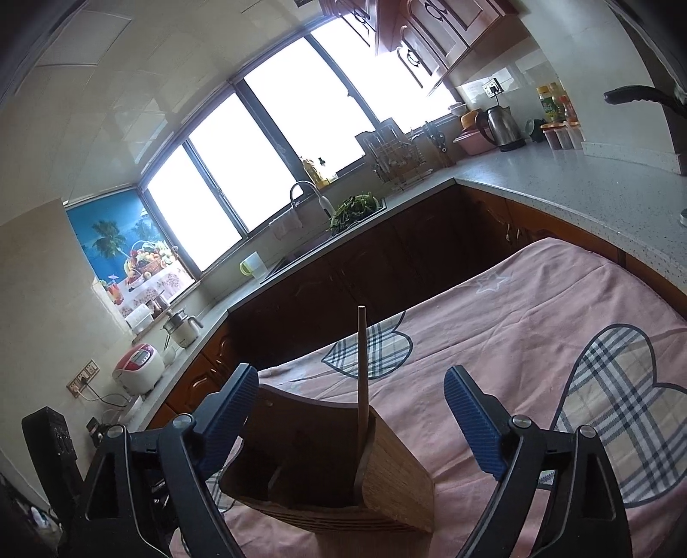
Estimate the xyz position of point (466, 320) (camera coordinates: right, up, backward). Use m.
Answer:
(0.179, -0.039, -0.374)

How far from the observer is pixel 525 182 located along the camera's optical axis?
0.531m

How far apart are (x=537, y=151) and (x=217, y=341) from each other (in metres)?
1.730

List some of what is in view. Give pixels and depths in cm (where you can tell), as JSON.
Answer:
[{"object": "wooden stick", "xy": [362, 369]}, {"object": "holder", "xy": [387, 472], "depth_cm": 14.1}]

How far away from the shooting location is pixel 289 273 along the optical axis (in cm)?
131.6

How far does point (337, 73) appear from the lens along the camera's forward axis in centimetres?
139.0

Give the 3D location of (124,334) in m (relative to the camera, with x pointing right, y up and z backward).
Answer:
(-1.420, -0.250, -1.211)

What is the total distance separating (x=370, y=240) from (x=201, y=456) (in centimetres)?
118.9

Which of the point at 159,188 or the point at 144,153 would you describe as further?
the point at 159,188

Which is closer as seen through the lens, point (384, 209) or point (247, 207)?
point (384, 209)

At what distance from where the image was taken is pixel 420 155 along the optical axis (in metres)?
1.317

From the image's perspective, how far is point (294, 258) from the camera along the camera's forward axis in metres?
1.569

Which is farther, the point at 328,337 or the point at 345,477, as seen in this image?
the point at 328,337

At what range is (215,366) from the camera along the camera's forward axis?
121.2 centimetres

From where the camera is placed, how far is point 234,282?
2020mm

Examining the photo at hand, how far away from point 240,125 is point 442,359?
2130 millimetres

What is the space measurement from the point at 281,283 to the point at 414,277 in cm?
67.2

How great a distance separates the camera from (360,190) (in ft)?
5.228
